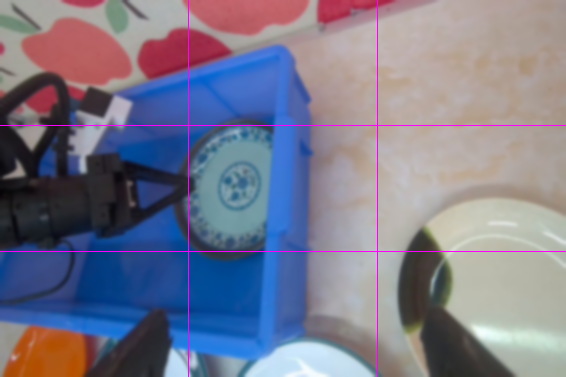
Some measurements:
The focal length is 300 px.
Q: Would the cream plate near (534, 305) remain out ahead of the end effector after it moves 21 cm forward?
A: No
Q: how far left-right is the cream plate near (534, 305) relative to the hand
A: Right 17.8 cm
